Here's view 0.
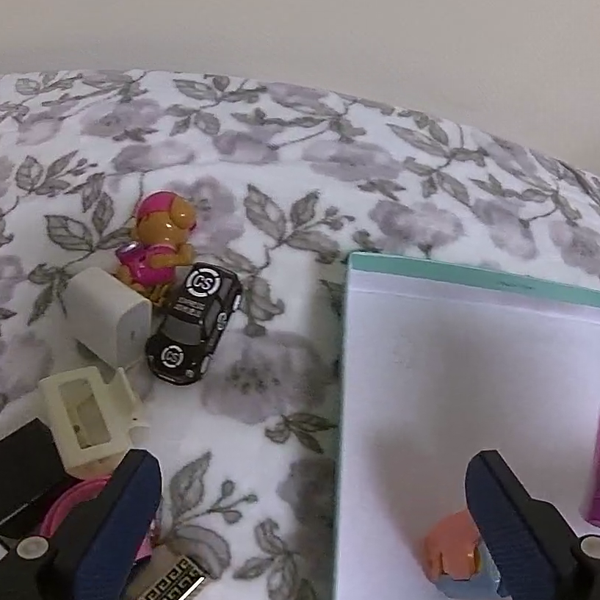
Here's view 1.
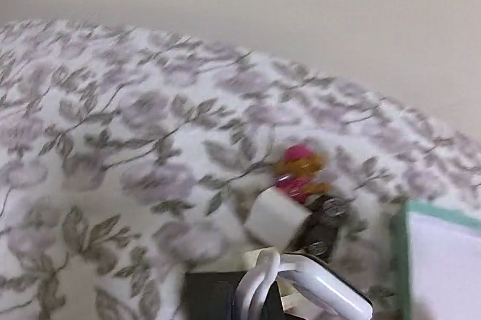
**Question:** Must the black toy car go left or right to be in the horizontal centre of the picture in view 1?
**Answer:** left

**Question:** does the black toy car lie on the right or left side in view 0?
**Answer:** left

